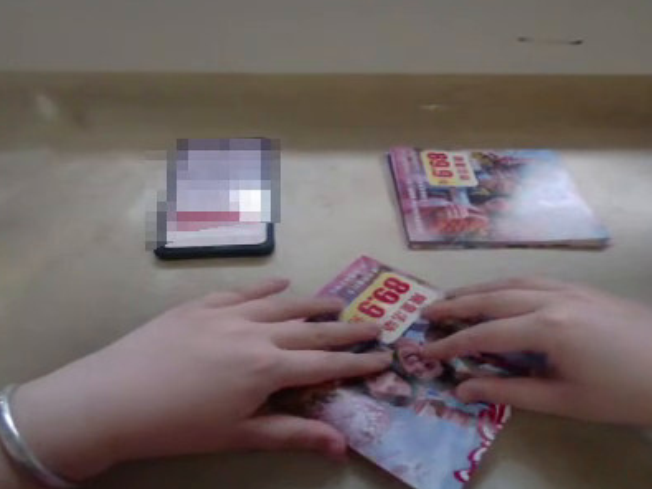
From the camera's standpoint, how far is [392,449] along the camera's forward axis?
24.0cm

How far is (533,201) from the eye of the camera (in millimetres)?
399

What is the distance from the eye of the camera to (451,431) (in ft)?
0.816

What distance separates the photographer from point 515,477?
239 mm

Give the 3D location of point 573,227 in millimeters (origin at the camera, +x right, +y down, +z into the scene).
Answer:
(178, -16, 377)

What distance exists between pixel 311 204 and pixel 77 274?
6.75 inches

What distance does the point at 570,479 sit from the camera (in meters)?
0.239

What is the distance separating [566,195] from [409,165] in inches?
4.96

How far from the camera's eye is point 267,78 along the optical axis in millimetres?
555

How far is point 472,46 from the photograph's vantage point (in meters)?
0.554

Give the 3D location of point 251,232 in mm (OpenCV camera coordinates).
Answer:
(-50, -10, 360)

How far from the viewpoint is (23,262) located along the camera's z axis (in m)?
0.350

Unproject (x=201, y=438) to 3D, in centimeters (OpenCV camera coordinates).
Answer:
(-5.1, 10.6, 21.4)

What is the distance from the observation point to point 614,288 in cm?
32.8

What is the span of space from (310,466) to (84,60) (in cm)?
56.8
